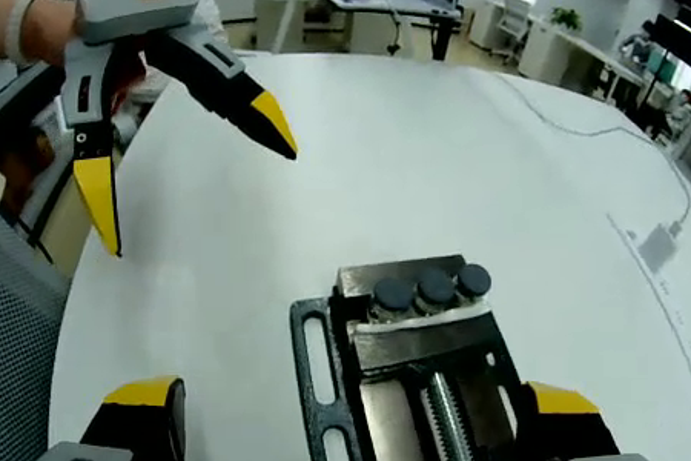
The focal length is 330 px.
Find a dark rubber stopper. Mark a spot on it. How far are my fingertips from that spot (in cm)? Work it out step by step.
Where the fingertips would meet: at (352, 379), depth ≈ 12.5 cm
Dark rubber stopper: at (395, 294), depth ≈ 14.8 cm
Ahead = object depth - fingertip depth = 14.8 - 12.5 = 2.3 cm
Right of the fingertips ≈ 2.0 cm
Down from the fingertips ≈ -3.2 cm
Total distance = √(ahead² + right² + down²) = √(2.3² + 2.0² + (-3.2)²) = 4.4 cm
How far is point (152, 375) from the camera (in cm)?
16.1
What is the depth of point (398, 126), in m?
0.37
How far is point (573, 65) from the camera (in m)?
2.59
